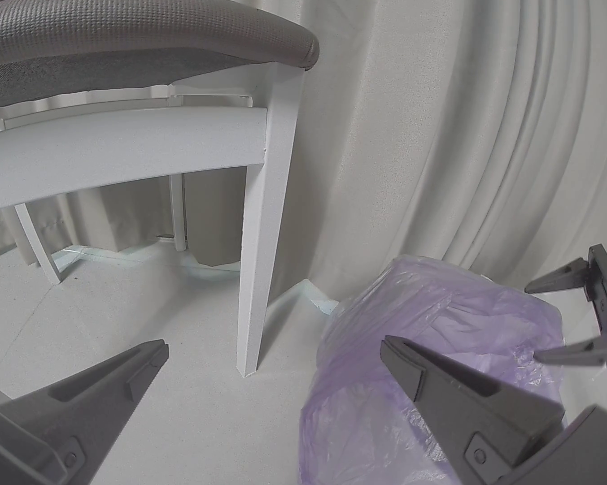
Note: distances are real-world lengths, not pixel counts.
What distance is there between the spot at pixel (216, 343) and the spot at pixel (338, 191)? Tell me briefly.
About 13.9 in.
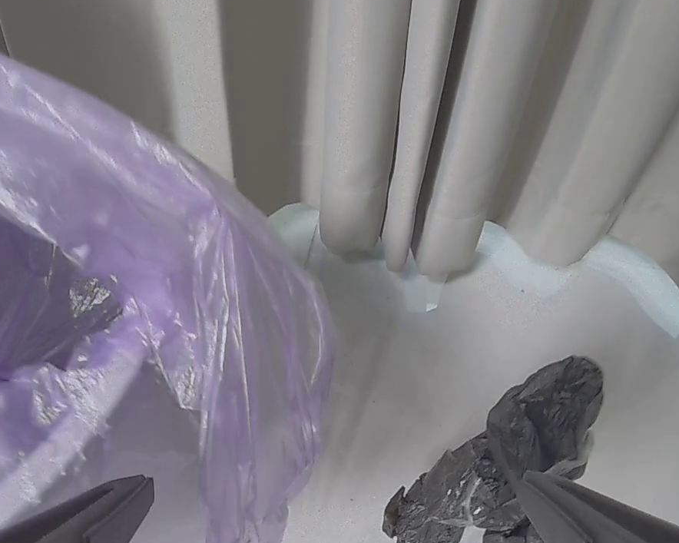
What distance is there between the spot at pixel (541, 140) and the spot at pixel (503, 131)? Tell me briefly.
About 5.1 in.
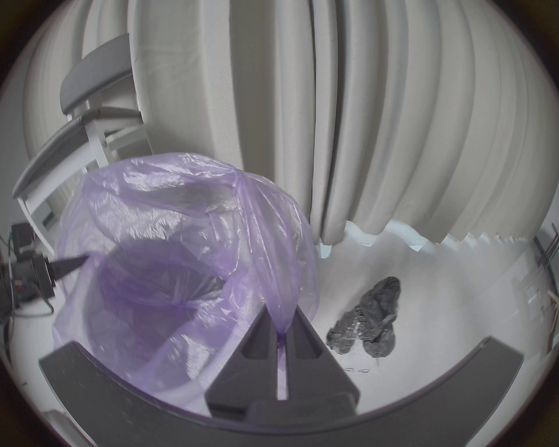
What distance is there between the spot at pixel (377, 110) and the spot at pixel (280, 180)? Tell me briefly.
About 11.9 in.
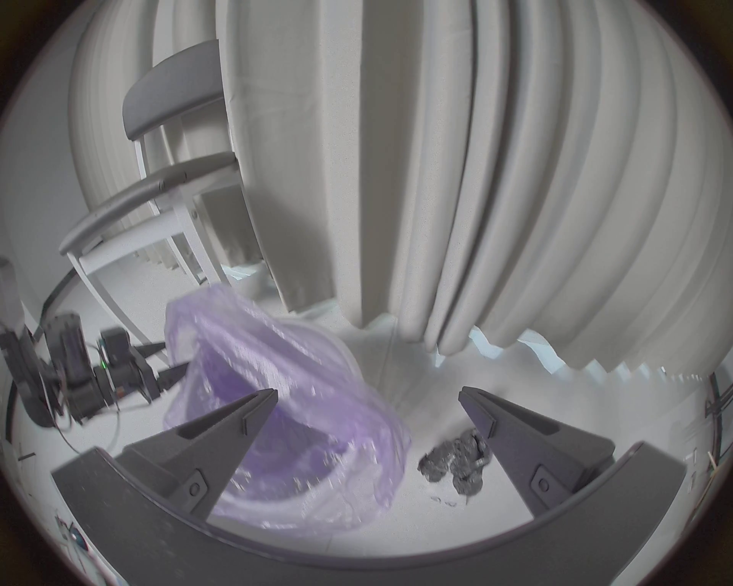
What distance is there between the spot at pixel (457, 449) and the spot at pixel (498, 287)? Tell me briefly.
About 14.1 in.
